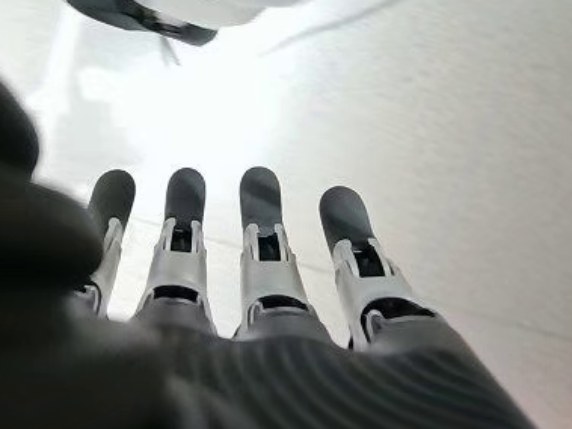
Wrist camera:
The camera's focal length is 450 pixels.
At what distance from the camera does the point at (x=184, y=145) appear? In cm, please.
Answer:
46.8 centimetres
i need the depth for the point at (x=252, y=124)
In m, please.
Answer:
0.481 metres
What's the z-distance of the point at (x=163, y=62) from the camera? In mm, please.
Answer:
435 millimetres
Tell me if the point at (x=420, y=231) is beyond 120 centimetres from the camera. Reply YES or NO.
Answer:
NO
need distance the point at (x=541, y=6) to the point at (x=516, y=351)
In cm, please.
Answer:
39.5 centimetres
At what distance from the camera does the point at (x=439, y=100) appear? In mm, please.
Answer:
522 millimetres
